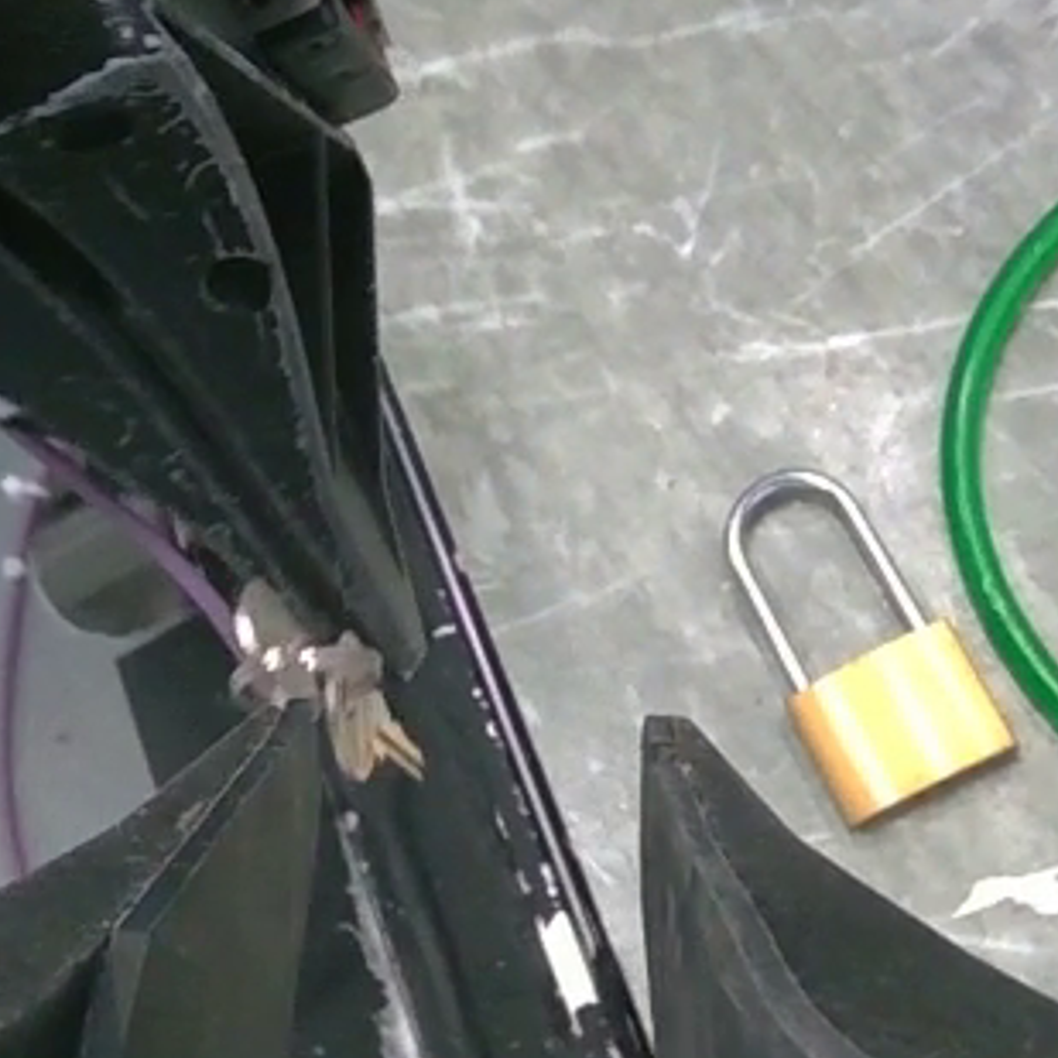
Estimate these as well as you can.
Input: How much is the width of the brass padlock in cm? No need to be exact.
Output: approx. 5 centimeters
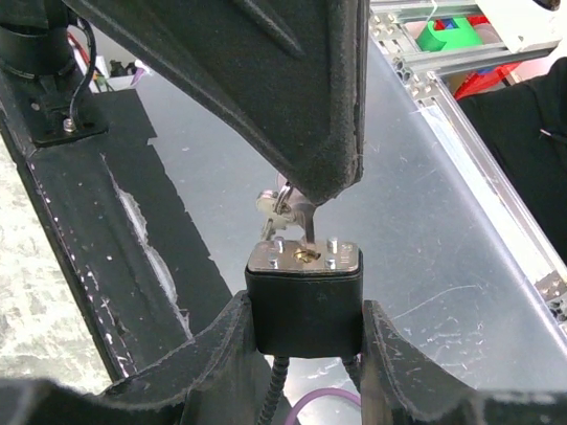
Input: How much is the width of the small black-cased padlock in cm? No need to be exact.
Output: approx. 3 centimeters
